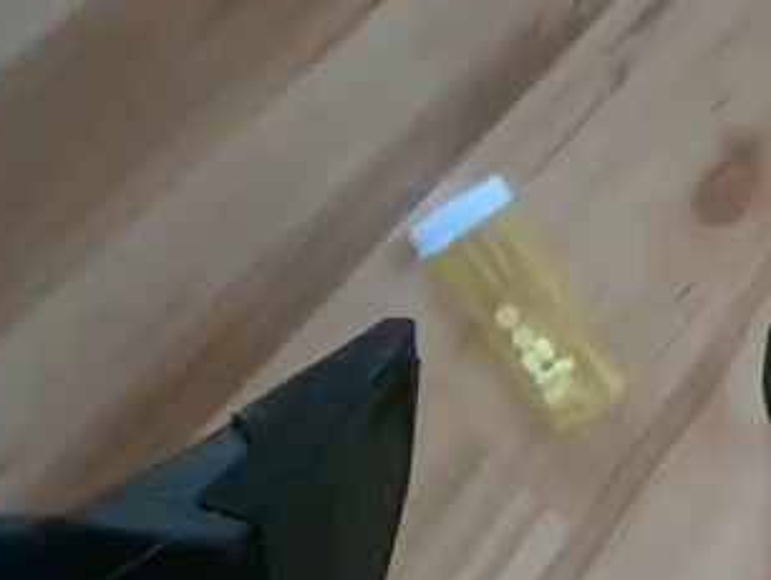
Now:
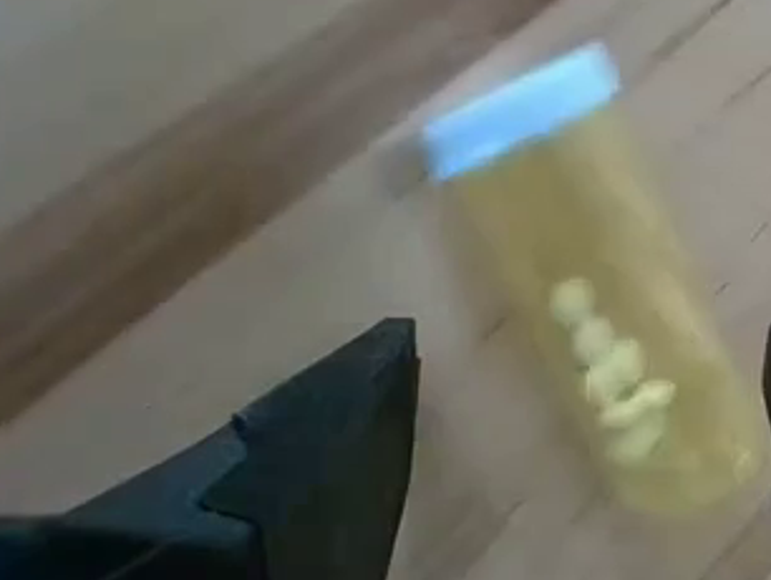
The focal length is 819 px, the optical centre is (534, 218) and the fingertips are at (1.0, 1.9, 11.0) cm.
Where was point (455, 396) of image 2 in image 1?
[444, 380]
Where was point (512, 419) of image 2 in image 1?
[482, 390]
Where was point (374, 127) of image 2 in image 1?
[378, 237]
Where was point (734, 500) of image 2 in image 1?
[627, 424]
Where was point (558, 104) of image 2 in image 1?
[481, 209]
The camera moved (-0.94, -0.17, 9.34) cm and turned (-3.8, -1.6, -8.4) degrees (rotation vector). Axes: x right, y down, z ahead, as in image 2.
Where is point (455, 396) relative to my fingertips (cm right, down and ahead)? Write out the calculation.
Match in image 1: (444, 380)
Lens distortion: small
Corrected for the turn = (444, 380) rotated by (3.8, 1.6, 8.4) degrees = (449, 311)
Shift in y = 311 − 396 = -85 px
Pixels from centre = 311 − 218 = 93 px
Depth = (focal length × move down − pixels from centre × move ahead) / shift = (819 × (-0.17) − 93 × 9.34) / (-85) = (-139.23 − 868.62) / (-85) = -1007.85 / (-85) = 11.9 cm
Right of the camera = (x − centre x) × depth / focal length = (455 − 534) × 11.9 / 819 = -1.1 cm
Down from the camera = (y − centre y) × depth / focal length = (396 − 218) × 11.9 / 819 = 2.6 cm
Offset = (right, down, depth) − fingertips = (-1.1, 2.6, 11.9) − (1.0, 1.9, 11.0) = (-2.1, 0.7, 0.9) cm
Between the fingers? maybe
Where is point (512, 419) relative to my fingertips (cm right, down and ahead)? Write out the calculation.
Match in image 1: (482, 390)
Lens distortion: small
Corrected for the turn = (482, 390) rotated by (3.8, 1.6, 8.4) degrees = (485, 326)
Shift in y = 326 − 419 = -93 px
Pixels from centre = 326 − 218 = 108 px
Depth = (focal length × move down − pixels from centre × move ahead) / shift = (819 × (-0.17) − 108 × 9.34) / (-93) = (-139.23 − 1008.72) / (-93) = -1147.95 / (-93) = 12.3 cm
Right of the camera = (x − centre x) × depth / focal length = (512 − 534) × 12.3 / 819 = -0.3 cm
Down from the camera = (y − centre y) × depth / focal length = (419 − 218) × 12.3 / 819 = 3.0 cm
Offset = (right, down, depth) − fingertips = (-0.3, 3.0, 12.3) − (1.0, 1.9, 11.0) = (-1.3, 1.1, 1.3) cm
Between the fingers? maybe
